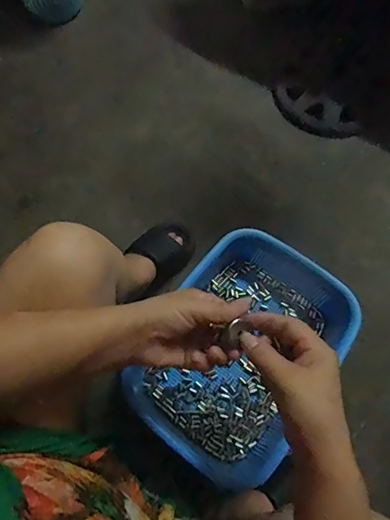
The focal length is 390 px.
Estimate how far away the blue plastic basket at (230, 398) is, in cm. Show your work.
Opposite edges: (308, 258), (176, 455)
Actual size ≈ 31.4 cm
Size in pixels = √((308 − 176)² + (455 − 258)²) = 237 px
Distance from the camera = focal length × actual size ÷ size in pixels = 390 × 31.4 ÷ 237 = 51.7 cm
